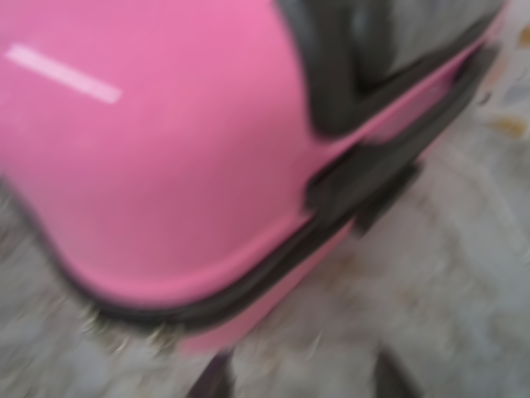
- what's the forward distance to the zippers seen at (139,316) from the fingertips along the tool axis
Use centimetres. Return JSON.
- {"result_cm": 3.6}
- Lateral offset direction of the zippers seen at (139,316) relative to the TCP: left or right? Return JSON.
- {"result": "left"}
